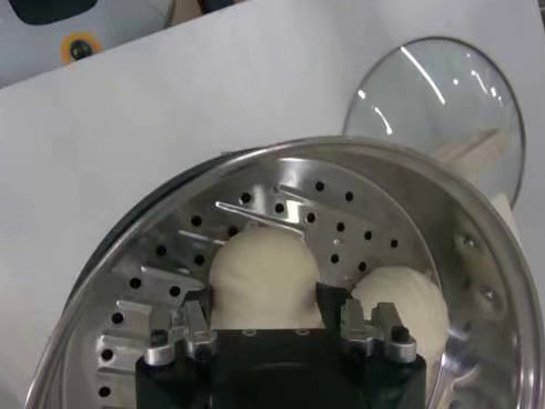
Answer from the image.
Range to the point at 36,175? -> Somewhere near 0.321 meters.
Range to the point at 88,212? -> Somewhere near 0.338 meters.
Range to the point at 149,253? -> Somewhere near 0.217 meters.
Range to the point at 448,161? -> Somewhere near 0.415 meters.
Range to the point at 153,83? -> Somewhere near 0.356 meters.
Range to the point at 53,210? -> Somewhere near 0.328 meters.
